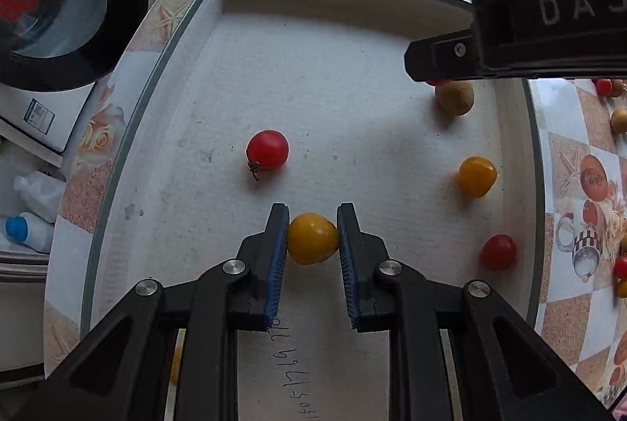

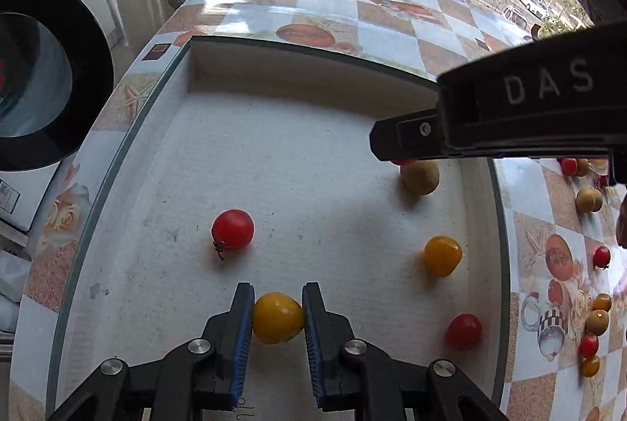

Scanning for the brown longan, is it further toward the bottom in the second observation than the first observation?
yes
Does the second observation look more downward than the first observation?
no
